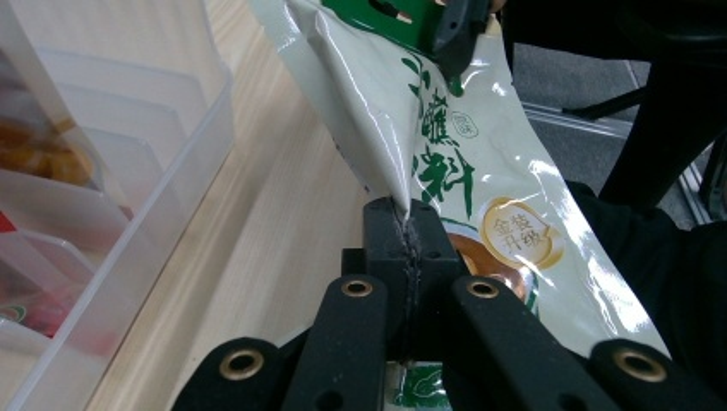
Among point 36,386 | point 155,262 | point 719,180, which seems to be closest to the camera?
point 36,386

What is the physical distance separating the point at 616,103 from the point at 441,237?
154.6 centimetres

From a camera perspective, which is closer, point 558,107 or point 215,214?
point 215,214

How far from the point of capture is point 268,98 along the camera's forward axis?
28.0 cm

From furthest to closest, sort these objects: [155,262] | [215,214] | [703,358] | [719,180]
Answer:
[719,180]
[703,358]
[215,214]
[155,262]

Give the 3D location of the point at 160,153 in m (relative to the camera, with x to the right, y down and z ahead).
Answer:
(-0.102, -0.026, 0.185)

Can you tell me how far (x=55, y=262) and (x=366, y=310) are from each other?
0.412 ft

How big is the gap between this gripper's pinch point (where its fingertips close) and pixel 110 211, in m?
0.116

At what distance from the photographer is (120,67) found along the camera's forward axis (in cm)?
19.9

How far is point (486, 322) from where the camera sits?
6.1 centimetres

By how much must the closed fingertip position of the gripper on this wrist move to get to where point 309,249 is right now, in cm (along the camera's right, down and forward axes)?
(-4.0, 1.7, 9.3)

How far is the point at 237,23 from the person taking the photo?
0.338m

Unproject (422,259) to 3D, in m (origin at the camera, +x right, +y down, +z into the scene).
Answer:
(0.012, 0.011, 0.078)

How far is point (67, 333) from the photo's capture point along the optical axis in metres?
0.124

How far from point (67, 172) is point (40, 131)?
0.060 feet

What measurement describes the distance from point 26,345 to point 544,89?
1649 mm

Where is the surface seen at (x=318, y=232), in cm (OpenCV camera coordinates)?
(-2.6, 1.5, 21.4)

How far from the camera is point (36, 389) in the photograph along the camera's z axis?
116mm

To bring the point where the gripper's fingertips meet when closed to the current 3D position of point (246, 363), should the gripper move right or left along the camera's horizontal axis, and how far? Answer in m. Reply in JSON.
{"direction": "left", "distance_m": 0.028}

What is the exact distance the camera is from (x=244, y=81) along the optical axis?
0.947 ft

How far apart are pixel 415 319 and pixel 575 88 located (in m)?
1.712

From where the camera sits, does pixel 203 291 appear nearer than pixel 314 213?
Yes

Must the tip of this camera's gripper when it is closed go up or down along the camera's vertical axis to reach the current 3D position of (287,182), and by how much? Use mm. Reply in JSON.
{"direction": "up", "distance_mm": 22}

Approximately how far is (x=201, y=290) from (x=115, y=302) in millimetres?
42

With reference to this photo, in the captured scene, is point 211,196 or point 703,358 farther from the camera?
point 703,358

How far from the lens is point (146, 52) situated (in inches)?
8.43

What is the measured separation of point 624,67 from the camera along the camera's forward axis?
1.625 meters
